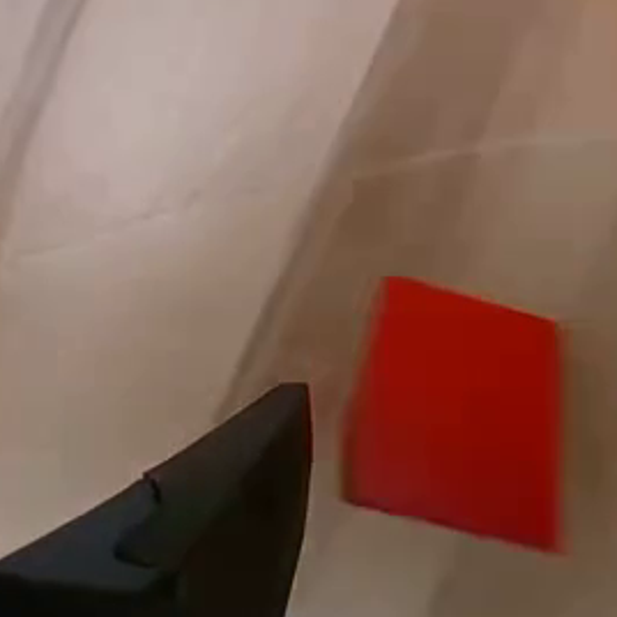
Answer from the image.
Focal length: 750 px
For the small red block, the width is 32mm.
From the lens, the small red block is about 110mm away.
